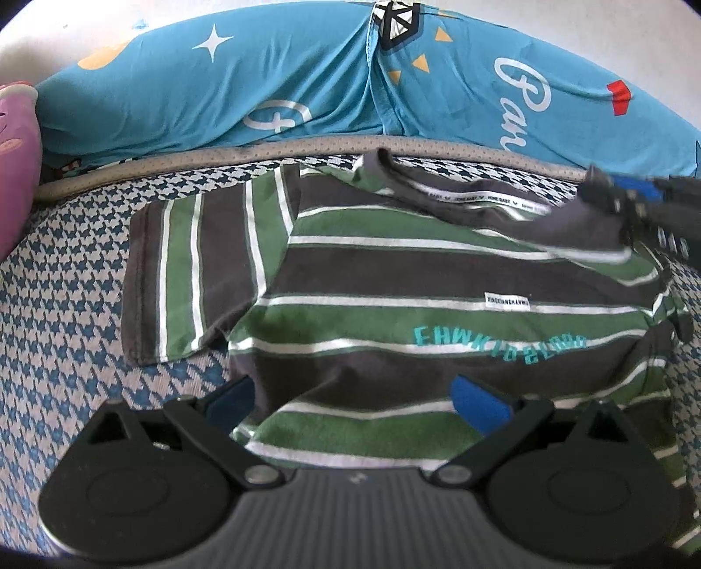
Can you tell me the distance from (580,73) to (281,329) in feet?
1.526

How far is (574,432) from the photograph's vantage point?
2.67 inches

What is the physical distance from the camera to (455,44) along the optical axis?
10.46 inches

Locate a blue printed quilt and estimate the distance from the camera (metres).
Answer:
(263,87), 0.289 metres

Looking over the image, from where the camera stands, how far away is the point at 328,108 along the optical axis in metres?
0.311

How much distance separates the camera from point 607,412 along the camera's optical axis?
0.073m

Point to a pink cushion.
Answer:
(15, 144)

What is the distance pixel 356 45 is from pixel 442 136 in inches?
5.61

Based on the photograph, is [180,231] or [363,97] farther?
[363,97]

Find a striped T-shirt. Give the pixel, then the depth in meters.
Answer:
(394, 271), 0.223 meters

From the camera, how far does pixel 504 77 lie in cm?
28.3

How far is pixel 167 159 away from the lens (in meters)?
0.308

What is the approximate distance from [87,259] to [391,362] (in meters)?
0.288

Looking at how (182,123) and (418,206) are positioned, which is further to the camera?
(182,123)

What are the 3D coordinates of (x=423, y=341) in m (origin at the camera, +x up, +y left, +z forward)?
(-0.024, -0.040, 0.195)

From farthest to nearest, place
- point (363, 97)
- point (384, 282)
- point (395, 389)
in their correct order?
point (363, 97) → point (384, 282) → point (395, 389)

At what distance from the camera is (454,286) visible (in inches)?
8.61

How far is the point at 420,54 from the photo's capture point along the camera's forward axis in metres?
0.274

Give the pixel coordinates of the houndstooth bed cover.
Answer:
(66, 280)

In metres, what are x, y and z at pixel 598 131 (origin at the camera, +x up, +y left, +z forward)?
(0.232, -0.330, 0.309)

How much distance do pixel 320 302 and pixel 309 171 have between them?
0.129m
